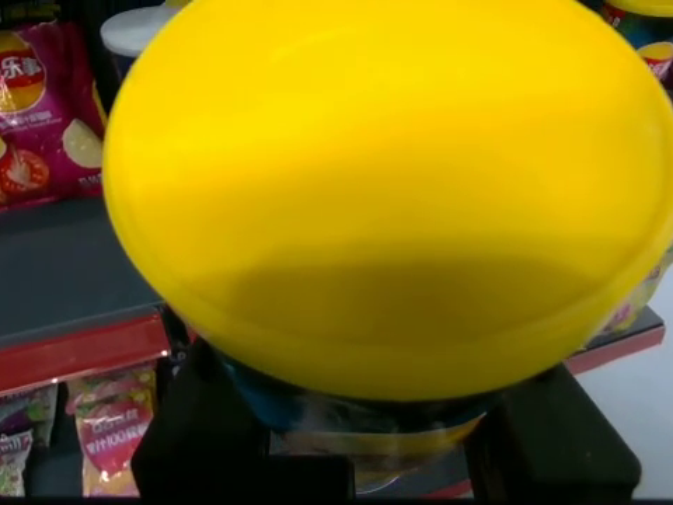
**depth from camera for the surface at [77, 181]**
roughly 18 in

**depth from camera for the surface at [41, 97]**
roughly 17 in

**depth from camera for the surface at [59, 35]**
roughly 18 in

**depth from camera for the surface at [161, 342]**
roughly 15 in

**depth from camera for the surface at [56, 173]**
roughly 18 in

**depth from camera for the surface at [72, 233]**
roughly 18 in

